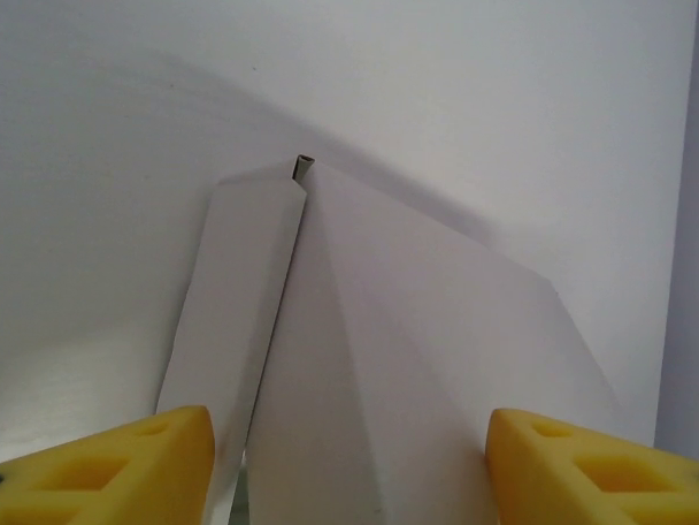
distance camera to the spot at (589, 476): 71 millimetres
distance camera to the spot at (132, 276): 123 millimetres
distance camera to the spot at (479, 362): 114 millimetres
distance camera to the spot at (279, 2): 148 millimetres
